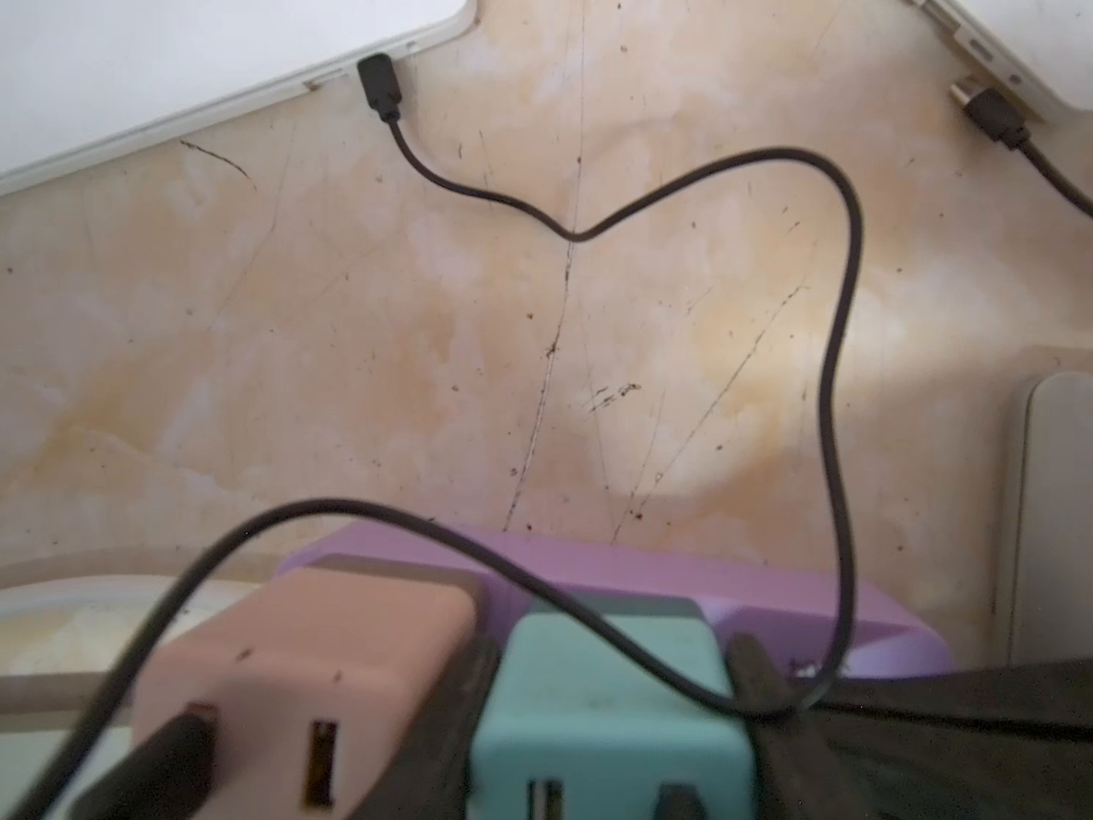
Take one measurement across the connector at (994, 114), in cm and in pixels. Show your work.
Actual span: about 2.5 cm
Edges: (959, 81), (1023, 142)
Span in the image = sqrt((1023 - 959)^2 + (142 - 81)^2) = 88 px
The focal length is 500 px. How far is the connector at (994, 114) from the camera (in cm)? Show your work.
Depth = focal length * actual span / span in the image = 500 * 2.5 / 88 = 14.2 cm
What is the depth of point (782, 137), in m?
0.148
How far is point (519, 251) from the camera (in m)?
0.148
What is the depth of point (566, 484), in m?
0.146
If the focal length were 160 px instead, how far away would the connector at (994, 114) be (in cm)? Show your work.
Depth = focal length * actual span / span in the image = 160 * 2.5 / 88 = 4.5 cm
